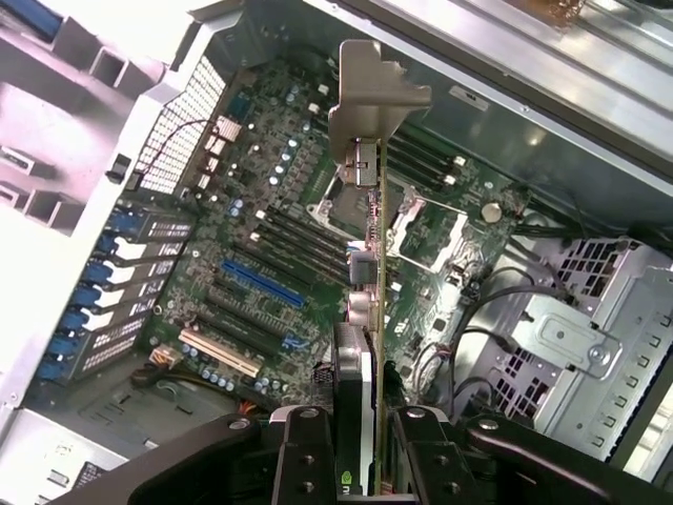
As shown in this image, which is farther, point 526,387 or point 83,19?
point 83,19

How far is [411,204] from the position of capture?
40.7cm

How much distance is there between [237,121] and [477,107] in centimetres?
22.7

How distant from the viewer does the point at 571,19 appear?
1.382 feet

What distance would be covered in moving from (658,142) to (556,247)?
0.149 m

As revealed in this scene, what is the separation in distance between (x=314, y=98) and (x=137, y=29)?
0.205m

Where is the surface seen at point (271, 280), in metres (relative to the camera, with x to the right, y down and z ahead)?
(-0.064, 0.023, 0.416)

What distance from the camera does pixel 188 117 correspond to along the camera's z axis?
33.3cm

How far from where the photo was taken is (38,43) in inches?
15.34

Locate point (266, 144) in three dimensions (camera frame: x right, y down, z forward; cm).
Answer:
(-6.9, -11.2, 41.1)

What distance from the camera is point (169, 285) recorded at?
0.420 m

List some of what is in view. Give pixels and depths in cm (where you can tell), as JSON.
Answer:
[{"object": "motherboard", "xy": [264, 209], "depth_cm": 41.0}, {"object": "gpu", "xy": [374, 263]}]

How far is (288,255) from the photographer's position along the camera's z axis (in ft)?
1.359

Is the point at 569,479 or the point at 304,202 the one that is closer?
the point at 569,479

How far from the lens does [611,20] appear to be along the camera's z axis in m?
0.427

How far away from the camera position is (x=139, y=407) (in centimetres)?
33.8

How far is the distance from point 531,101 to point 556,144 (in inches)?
1.53

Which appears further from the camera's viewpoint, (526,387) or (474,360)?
(474,360)
